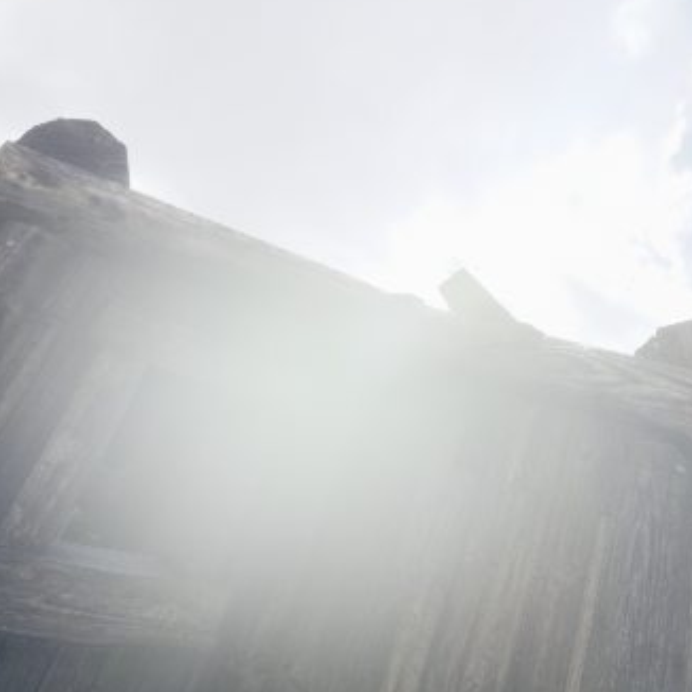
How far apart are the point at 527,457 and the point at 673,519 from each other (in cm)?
81

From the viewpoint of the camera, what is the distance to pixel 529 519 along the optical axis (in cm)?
311

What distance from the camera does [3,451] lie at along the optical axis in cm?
330

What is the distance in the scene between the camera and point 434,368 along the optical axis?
4215mm

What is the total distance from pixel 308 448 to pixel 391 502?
0.68m

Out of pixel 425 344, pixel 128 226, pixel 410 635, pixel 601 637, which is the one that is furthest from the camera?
pixel 425 344

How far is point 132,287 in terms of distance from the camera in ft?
12.0

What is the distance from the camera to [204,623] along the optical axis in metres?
3.76

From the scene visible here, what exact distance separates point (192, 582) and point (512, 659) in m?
1.73

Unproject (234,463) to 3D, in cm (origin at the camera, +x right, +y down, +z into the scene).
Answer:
(-59, 64, 392)

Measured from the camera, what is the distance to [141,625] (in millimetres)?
3551

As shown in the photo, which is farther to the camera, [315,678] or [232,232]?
[232,232]

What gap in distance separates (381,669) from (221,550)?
3.53ft

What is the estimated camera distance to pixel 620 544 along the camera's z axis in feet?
8.84

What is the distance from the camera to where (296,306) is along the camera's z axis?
13.7 feet

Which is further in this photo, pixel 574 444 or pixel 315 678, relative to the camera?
pixel 315 678

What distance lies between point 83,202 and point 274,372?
1.35m

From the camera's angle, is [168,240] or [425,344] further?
[425,344]

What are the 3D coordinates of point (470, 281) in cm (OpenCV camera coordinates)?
(79, -41, 416)

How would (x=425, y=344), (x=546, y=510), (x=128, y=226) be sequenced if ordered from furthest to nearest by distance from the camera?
(x=425, y=344)
(x=128, y=226)
(x=546, y=510)

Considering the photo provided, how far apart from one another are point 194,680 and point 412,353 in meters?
2.18

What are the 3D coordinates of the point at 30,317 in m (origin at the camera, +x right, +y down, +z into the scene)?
(-1.44, -0.14, 3.37)

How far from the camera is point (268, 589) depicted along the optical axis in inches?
160
